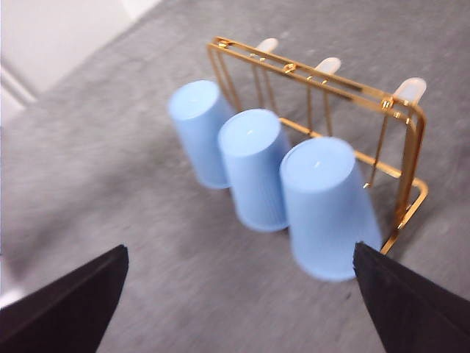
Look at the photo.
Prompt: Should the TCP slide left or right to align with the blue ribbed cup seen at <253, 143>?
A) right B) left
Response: A)

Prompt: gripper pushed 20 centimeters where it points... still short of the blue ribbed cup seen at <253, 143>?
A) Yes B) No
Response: B)

